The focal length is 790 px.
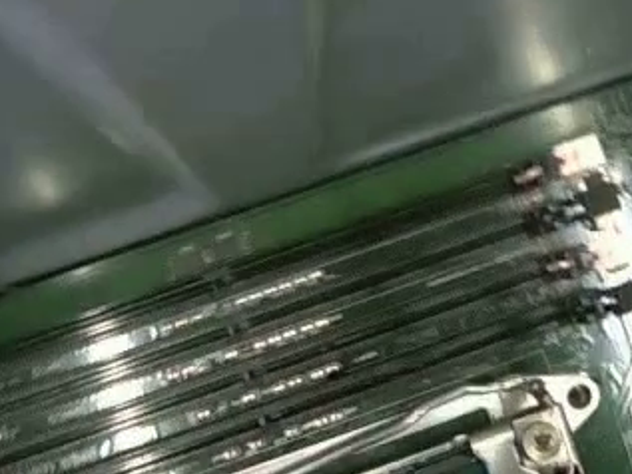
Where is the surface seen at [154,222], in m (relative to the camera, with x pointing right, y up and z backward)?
(-0.034, 0.003, -0.170)

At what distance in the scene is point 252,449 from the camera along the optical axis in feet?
0.56

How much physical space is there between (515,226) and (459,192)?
14mm

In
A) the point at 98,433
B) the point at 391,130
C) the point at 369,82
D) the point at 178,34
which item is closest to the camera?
the point at 178,34

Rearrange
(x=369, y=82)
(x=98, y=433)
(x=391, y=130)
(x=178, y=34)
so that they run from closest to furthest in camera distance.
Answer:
(x=178, y=34) → (x=369, y=82) → (x=391, y=130) → (x=98, y=433)

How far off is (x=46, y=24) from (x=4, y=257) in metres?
0.10

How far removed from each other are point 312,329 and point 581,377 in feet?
0.20

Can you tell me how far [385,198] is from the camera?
0.568 feet

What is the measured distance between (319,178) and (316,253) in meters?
0.02

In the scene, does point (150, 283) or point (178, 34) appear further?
point (150, 283)

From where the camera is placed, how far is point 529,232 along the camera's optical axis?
0.559ft

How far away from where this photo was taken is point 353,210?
0.17 m

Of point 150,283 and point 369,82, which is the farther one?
point 150,283

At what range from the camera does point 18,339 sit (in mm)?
171

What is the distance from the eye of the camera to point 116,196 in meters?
0.14

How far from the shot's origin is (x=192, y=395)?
0.17m

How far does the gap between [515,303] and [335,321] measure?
0.129 feet

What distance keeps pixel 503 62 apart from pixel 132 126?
0.196 feet

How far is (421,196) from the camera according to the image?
173 mm

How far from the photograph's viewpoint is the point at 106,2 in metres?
0.07

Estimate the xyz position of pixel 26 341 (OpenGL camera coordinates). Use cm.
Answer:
(-6.1, -2.2, -17.0)

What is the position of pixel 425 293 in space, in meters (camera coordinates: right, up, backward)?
(0.024, -0.012, -0.171)
